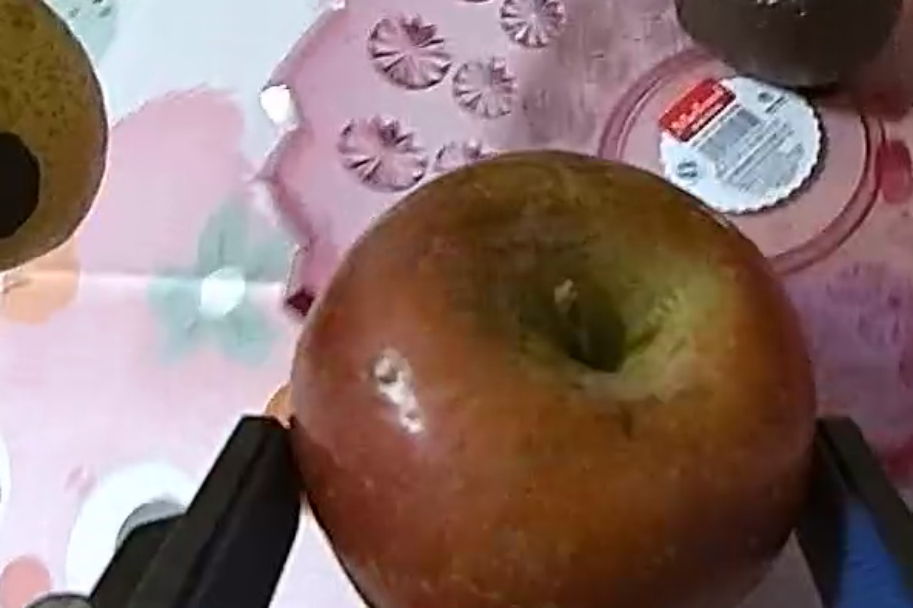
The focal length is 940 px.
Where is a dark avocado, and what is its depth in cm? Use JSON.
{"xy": [793, 3], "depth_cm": 27.3}
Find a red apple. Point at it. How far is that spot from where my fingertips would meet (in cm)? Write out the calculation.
Where the fingertips would meet: at (553, 441), depth ≈ 12.9 cm
Red apple: at (555, 385), depth ≈ 9.8 cm
Ahead = object depth - fingertip depth = 9.8 - 12.9 = -3.1 cm
Right of the fingertips ≈ 0.0 cm
Down from the fingertips ≈ -1.5 cm
Distance = sqrt(ahead^2 + right^2 + down^2) = sqrt((-3.1)^2 + 0.0^2 + (-1.5)^2) = 3.4 cm
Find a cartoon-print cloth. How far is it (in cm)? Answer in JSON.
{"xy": [23, 413], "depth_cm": 34.4}
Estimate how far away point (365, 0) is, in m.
0.319
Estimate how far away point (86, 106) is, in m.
0.163
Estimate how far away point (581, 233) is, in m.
0.112
